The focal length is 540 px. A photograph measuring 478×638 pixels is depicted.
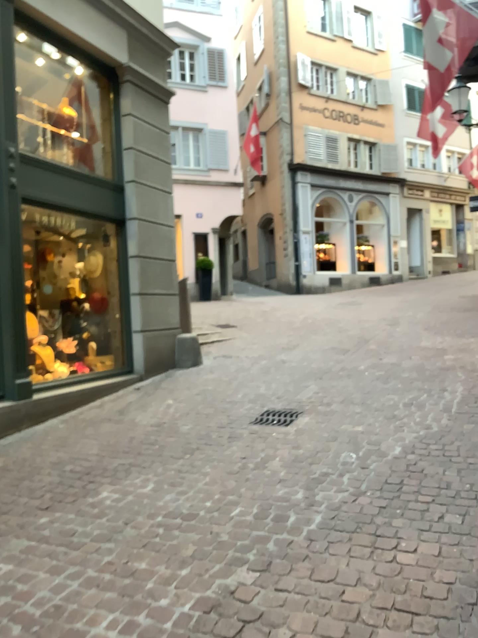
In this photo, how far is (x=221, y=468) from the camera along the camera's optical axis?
11.8 ft

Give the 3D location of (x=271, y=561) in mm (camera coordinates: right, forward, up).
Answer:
(148, 2383, -1103)

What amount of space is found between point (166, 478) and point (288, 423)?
131 cm

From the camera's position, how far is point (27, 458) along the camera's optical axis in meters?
4.09

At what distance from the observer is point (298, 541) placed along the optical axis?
2.54 m

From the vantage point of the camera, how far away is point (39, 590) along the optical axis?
91.6 inches

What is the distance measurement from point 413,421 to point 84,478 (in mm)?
2487

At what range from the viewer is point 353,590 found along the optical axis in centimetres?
211

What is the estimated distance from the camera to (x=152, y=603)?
2.17 meters

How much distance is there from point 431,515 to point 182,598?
1.29 m

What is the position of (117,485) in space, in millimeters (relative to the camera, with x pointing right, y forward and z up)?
(-774, 3434, -1112)

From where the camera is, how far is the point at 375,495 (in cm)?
296

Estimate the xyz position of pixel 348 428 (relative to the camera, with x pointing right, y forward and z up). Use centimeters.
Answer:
(86, 418, -91)

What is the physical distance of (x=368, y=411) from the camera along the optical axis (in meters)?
4.57

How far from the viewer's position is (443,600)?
2.01 m
